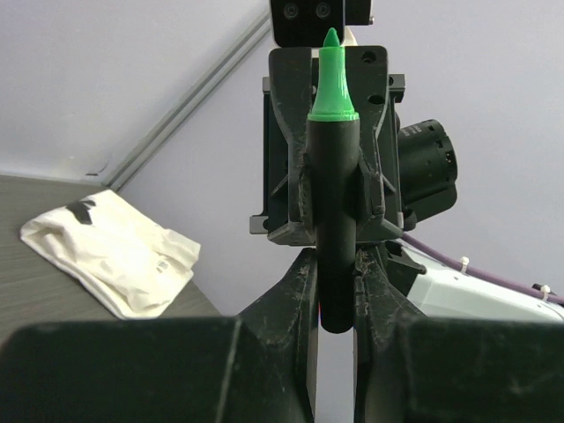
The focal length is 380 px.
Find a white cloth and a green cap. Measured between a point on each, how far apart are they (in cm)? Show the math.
White cloth: at (129, 257), depth ≈ 62.2 cm
Green cap: at (333, 109), depth ≈ 10.9 cm
Difference in the image plane ≈ 35.9 cm
Depth difference = 62.2 − 10.9 = 51.3 cm
Distance = √(difference in the image plane² + depth difference²) = √(35.9² + 51.3²) = 62.6 cm
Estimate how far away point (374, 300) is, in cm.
9.2
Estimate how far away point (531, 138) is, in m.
0.725
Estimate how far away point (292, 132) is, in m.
0.160
